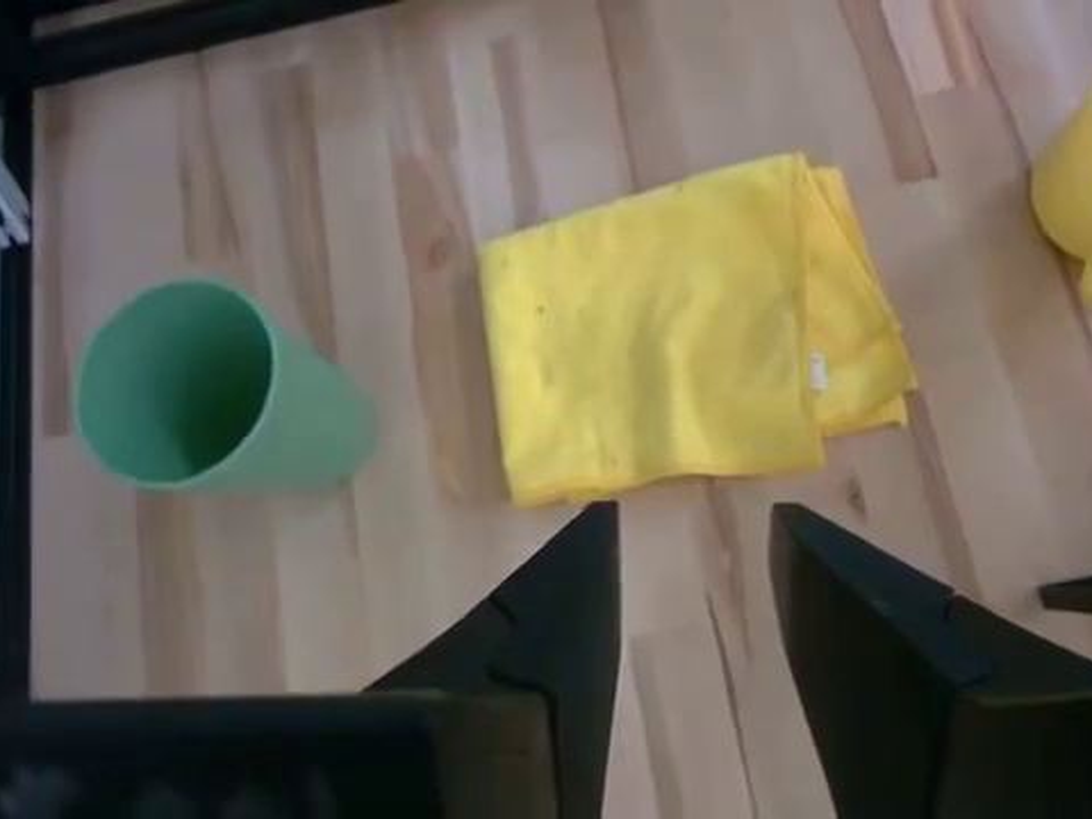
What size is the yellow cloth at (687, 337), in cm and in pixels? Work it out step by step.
Real size ≈ 21.2 cm
Endpoints: (494, 386), (880, 289)
Size in the image = sqrt((880 - 494)^2 + (386 - 289)^2) = 398 px
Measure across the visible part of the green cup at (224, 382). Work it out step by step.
Real size ≈ 8.4 cm
Endpoints: (224, 285), (224, 487)
Size in the image = 487 - 285 = 202 px
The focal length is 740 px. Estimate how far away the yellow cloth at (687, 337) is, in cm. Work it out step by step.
Depth = focal length * real size / size in the image = 740 * 21.2 / 398 = 39.4 cm
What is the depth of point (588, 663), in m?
0.07
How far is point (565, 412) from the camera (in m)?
0.39
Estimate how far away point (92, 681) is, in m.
0.39
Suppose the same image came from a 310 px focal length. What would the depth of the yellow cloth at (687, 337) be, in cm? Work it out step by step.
Depth = focal length * real size / size in the image = 310 * 21.2 / 398 = 16.5 cm
